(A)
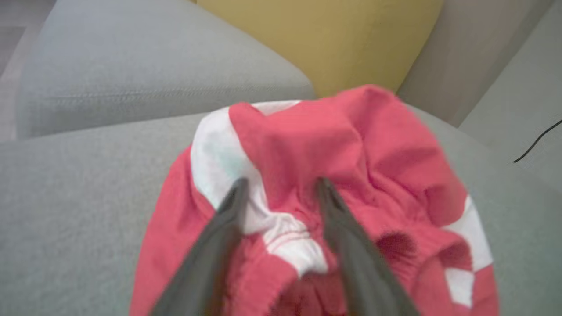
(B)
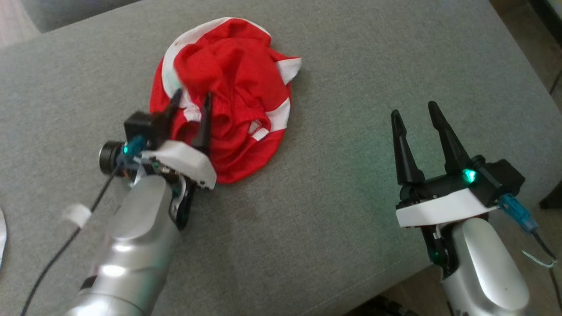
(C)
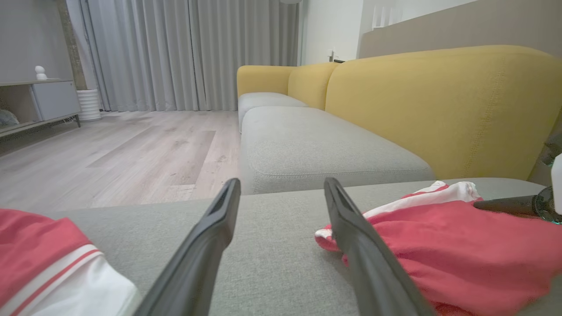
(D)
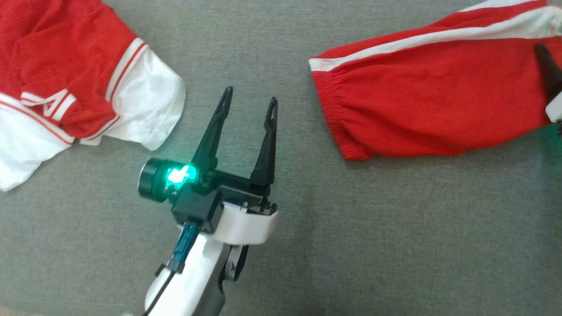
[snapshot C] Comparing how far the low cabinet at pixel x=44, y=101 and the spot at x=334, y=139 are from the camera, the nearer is the spot at x=334, y=139.
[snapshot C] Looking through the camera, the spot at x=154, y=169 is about 134.0 cm away.
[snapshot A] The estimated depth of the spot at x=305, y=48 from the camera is 59.8 cm.
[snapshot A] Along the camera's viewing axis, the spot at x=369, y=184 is 11.3 cm out.
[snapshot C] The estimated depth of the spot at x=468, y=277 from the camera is 15.5 cm.
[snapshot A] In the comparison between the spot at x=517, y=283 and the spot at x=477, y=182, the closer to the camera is the spot at x=517, y=283.
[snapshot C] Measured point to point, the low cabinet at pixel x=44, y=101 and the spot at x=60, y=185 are 129.2 cm apart.
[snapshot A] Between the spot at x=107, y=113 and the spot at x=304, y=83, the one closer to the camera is the spot at x=107, y=113.
